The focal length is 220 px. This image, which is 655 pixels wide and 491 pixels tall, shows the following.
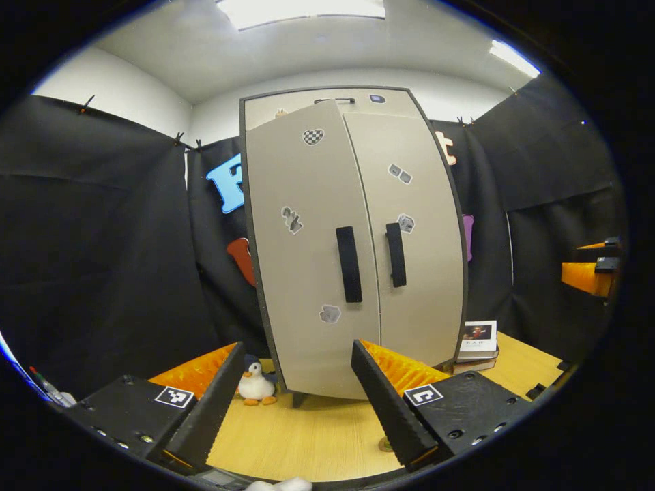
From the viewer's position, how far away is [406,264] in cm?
45.3

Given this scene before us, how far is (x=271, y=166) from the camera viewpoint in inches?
18.84

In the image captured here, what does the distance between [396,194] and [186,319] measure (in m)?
1.150

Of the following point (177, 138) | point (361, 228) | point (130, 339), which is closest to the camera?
point (361, 228)

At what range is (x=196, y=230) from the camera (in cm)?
112.8

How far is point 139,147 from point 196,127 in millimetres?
1197

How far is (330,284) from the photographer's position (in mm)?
451

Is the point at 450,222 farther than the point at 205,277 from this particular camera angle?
No

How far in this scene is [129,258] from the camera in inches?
25.87

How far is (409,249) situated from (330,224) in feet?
0.593

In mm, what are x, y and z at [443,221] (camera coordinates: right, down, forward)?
(282, -65, 478)

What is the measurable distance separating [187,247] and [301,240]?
92.5 cm

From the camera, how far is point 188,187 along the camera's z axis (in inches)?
43.60

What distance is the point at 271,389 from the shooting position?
659mm

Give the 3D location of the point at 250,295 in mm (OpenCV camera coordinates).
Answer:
(-448, 334, 1205)

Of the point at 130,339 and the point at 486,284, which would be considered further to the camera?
the point at 486,284

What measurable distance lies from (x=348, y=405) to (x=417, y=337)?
1.262 ft

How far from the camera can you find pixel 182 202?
1.037 meters

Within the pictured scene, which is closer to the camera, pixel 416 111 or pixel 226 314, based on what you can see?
pixel 416 111

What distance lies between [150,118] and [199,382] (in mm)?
2012

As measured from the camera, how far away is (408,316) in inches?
18.04

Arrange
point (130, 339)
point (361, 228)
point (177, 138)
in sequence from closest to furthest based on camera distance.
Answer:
1. point (361, 228)
2. point (130, 339)
3. point (177, 138)

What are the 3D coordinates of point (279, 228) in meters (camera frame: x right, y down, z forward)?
(-0.106, -0.042, 0.479)
